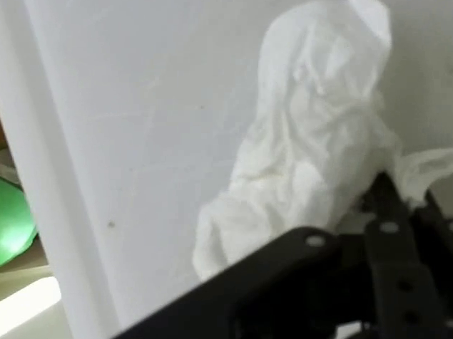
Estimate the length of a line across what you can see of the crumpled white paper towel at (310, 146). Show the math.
Real size: about 6.1 cm
Endpoints: (268, 27), (338, 224)
Size in the image = sqrt((338 - 268)^2 + (224 - 27)^2) = 209 px
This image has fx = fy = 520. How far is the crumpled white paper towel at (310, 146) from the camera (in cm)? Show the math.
Distance from the camera = focal length * real size / size in the image = 520 * 6.1 / 209 = 15.2 cm
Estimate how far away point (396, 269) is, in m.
0.10
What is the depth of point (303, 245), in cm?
11.8
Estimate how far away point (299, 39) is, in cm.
14.9
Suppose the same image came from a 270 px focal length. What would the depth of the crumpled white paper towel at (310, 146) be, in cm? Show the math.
Distance from the camera = focal length * real size / size in the image = 270 * 6.1 / 209 = 7.9 cm
